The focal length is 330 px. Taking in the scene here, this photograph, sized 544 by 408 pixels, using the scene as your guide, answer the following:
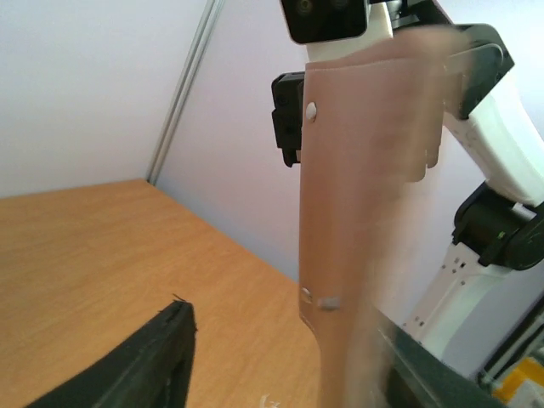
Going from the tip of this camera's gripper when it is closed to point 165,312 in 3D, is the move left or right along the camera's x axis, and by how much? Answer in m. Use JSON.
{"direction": "left", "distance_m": 0.026}

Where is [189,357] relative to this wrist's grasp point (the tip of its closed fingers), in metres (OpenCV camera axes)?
(-0.024, 0.012, 0.002)

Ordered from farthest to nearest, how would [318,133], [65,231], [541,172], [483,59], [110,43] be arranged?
[110,43]
[65,231]
[541,172]
[483,59]
[318,133]

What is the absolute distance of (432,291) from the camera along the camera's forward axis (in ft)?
1.57

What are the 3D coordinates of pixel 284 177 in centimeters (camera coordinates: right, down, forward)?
(3.9, -6.3, 86.2)

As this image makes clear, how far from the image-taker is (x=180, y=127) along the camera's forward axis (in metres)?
0.95

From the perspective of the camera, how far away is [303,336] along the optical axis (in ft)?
2.21

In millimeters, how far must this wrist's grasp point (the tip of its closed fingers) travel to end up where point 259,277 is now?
714

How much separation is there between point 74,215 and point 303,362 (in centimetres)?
54.4

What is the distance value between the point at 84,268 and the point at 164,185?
459 millimetres

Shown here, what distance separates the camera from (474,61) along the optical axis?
0.809 ft

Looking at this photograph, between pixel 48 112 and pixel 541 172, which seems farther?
pixel 48 112

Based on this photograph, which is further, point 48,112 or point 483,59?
point 48,112

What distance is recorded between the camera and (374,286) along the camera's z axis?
87mm

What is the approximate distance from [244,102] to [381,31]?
731 millimetres

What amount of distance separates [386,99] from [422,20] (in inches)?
8.64

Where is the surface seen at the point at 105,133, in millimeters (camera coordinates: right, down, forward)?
(-389, -161, 786)

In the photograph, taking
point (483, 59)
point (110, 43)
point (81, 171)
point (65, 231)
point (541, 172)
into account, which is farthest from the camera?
point (81, 171)

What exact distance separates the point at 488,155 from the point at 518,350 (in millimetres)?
618

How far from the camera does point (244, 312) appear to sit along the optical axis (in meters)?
0.66

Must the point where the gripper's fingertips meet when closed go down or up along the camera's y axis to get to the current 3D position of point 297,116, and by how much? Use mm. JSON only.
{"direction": "up", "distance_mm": 86}

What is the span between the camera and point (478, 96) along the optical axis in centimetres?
27.8

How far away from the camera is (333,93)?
0.320ft

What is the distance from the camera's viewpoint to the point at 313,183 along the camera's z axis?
115mm

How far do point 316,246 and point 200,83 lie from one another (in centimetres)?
88.3

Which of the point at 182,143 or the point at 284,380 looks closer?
the point at 284,380

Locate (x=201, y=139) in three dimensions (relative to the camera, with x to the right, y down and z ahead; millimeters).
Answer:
(-192, -174, 936)
